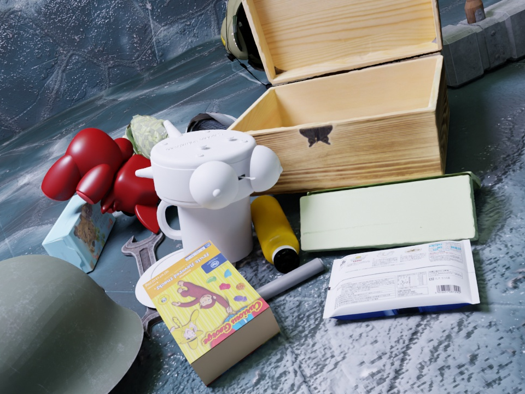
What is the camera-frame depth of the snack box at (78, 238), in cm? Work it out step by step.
Edge pixels: (97, 204), (68, 262)
Real size parallel to the image plane: about 11.0 cm
Apparent size = sqrt((97 - 68)^2 + (262 - 204)^2) = 65 px
Focal length: about 500 px
Distance from the camera = focal length * real size / apparent size = 500 * 11.0 / 65 = 84.6 cm
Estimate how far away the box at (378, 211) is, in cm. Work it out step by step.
Edge pixels: (300, 221), (474, 205)
Real size parallel to the image plane: about 19.6 cm
Apparent size = sqrt((474 - 300)^2 + (221 - 205)^2) = 175 px
Distance from the camera = focal length * real size / apparent size = 500 * 19.6 / 175 = 56.0 cm
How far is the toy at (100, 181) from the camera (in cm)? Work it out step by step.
Edge pixels: (40, 187), (158, 226)
Real size parallel to the image plane: about 20.4 cm
Apparent size = sqrt((158 - 40)^2 + (226 - 187)^2) = 124 px
Distance from the camera = focal length * real size / apparent size = 500 * 20.4 / 124 = 82.3 cm
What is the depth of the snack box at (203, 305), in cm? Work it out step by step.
Edge pixels: (177, 261), (245, 356)
Real size parallel to the image plane: about 12.0 cm
Apparent size = sqrt((245 - 177)^2 + (356 - 261)^2) = 117 px
Distance from the camera = focal length * real size / apparent size = 500 * 12.0 / 117 = 51.3 cm
